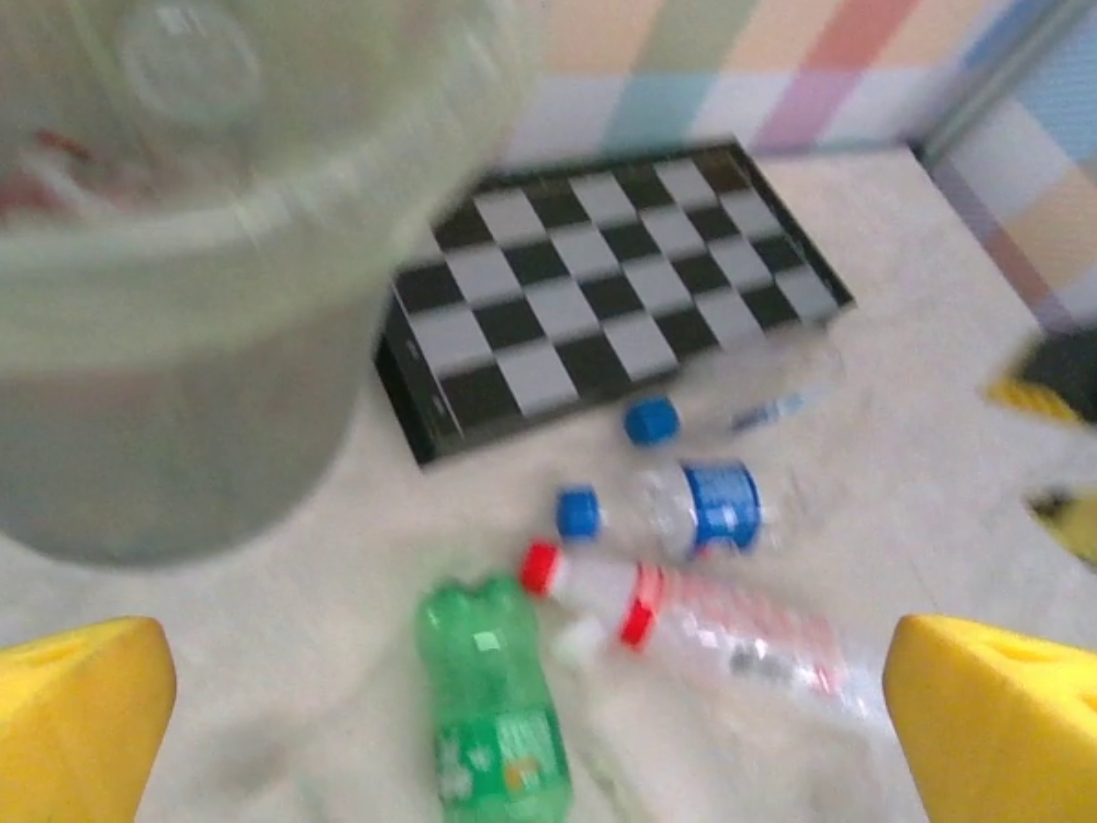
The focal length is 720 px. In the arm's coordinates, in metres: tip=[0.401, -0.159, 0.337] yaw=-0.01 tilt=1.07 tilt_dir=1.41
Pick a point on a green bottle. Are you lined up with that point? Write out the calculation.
Green bottle: pixel (502, 768)
Spot straight below the gripper: (351, 808)
Gap right in the picture: about 0.059 m
Gap up in the picture: about 0.013 m
Picture right, in the arm's axes = (cos(yaw), sin(yaw)) = (cos(-0.01), sin(-0.01)) = (1.000, -0.010)
Picture up, in the arm's axes = (-sin(yaw), cos(yaw)) = (0.010, 1.000)
Move = gap right * picture right + gap up * picture up = 0.059 * (1.000, -0.010) + 0.013 * (0.010, 1.000) = (0.059, 0.012) m
Goal = tip + move = (0.401, -0.159) + (0.059, 0.012) = (0.460, -0.147) m
Distance to move = sqrt(0.059^2 + 0.012^2) = 0.060 m
Lined up (within 0.02 m)? 0.060 >= 0.02, so no
